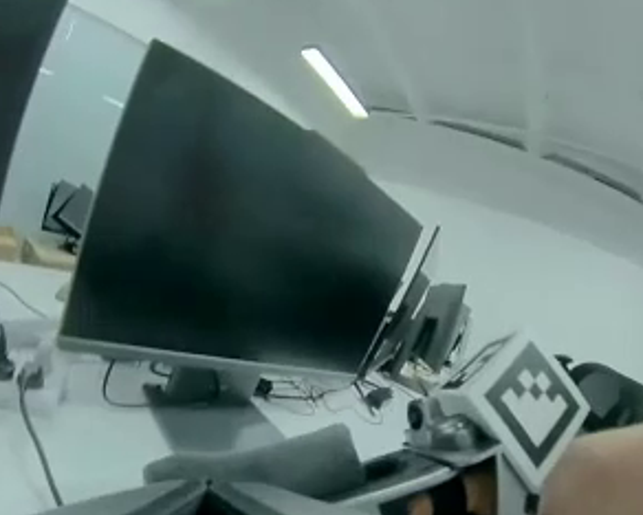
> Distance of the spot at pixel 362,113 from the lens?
154.1 inches
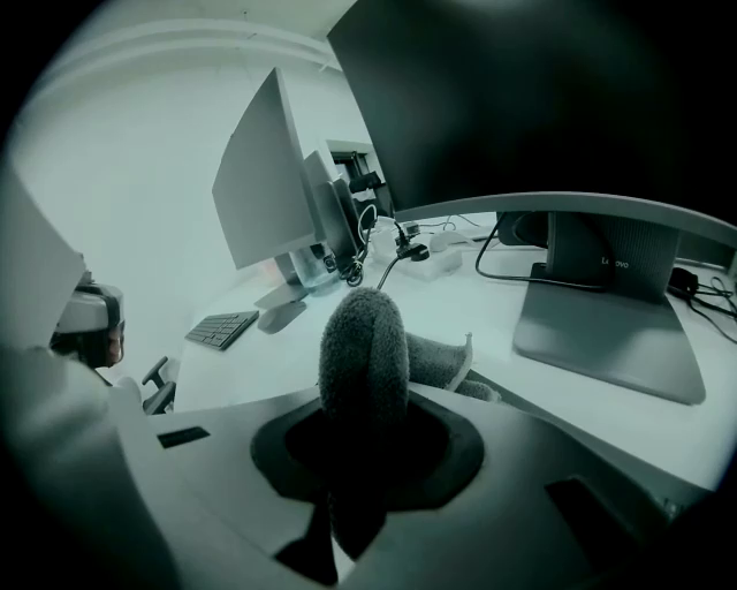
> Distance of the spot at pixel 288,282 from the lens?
21.9 inches
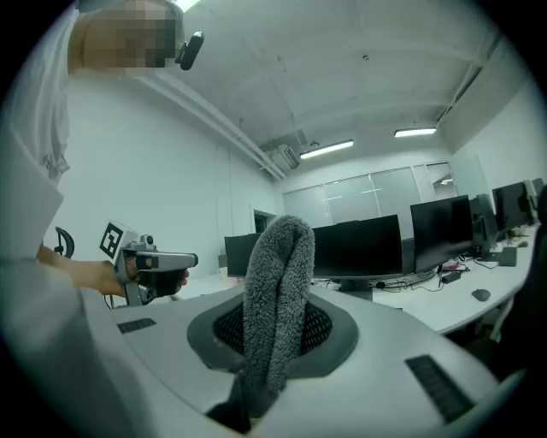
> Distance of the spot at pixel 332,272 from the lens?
27.9 inches
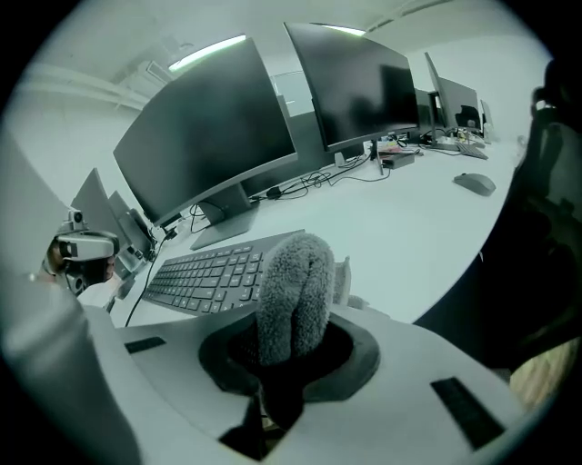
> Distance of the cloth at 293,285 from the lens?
2.4 inches
